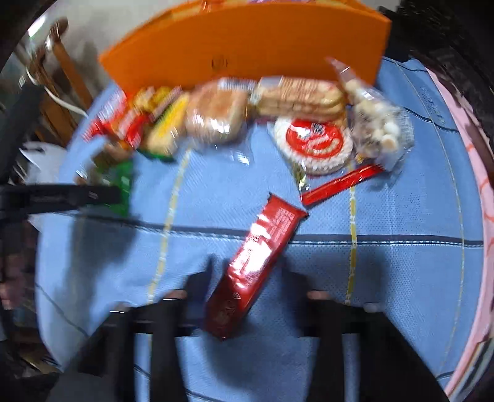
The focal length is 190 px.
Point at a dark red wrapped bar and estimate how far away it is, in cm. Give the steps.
Location: (256, 266)
Endpoints: (233, 257), (267, 278)
Apparent span = sqrt((267 - 233)^2 + (278 - 257)^2) = 40 px
Actual span: about 2.7 cm
Distance from the camera = focal length * actual span / apparent span = 190 * 2.7 / 40 = 12.8 cm
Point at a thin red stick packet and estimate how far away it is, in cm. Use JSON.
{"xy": [340, 184], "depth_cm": 13.2}
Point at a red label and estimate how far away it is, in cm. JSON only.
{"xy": [313, 144], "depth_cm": 13.8}
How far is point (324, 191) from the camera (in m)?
0.132
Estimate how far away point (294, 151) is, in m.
0.143
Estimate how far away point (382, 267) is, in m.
0.110
